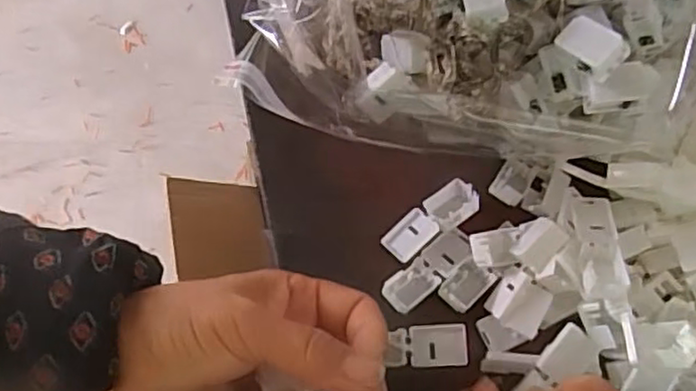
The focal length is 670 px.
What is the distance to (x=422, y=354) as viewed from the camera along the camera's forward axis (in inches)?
12.81

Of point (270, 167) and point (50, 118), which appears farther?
point (50, 118)

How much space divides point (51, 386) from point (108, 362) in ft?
0.075

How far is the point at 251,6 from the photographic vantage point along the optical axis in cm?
39.9

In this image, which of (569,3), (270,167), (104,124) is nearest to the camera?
(569,3)

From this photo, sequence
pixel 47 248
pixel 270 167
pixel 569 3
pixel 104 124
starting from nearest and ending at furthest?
pixel 47 248 < pixel 569 3 < pixel 270 167 < pixel 104 124

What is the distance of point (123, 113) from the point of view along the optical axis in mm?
1193

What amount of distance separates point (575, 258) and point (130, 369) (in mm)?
209

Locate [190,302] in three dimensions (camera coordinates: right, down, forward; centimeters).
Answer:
(-6.5, 4.4, 27.5)

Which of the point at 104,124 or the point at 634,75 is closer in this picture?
the point at 634,75

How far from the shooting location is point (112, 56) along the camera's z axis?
1236 mm

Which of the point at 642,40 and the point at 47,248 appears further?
the point at 642,40

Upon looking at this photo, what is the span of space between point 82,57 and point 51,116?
0.132 metres

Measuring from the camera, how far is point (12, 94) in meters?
1.206

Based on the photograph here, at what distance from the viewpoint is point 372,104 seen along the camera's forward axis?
327 mm

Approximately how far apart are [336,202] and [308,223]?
0.064 feet

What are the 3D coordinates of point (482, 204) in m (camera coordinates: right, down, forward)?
(0.073, 0.005, 0.361)

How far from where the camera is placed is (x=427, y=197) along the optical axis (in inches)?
14.06

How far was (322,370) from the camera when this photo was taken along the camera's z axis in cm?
25.5

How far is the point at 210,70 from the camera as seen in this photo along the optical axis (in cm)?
122.7

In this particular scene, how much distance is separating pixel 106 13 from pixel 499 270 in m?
1.139

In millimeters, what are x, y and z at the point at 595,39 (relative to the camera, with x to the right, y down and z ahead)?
(106, -67, 284)

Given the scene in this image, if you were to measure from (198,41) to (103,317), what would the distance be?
105.5cm
